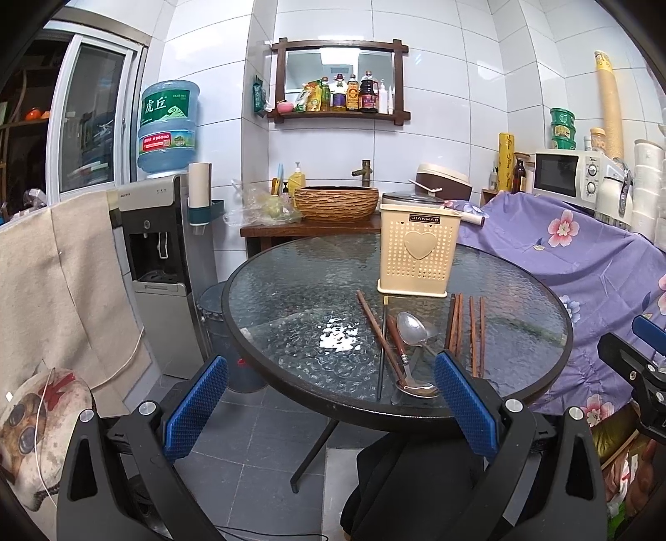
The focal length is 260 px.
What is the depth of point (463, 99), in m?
1.101
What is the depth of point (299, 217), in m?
1.075
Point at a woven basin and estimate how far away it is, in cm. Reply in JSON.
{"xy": [320, 203], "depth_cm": 100.3}
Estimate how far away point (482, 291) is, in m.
0.469
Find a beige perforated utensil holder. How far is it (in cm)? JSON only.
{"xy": [419, 237], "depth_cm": 41.2}
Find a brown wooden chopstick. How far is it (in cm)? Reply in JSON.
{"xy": [359, 294], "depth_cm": 45.0}
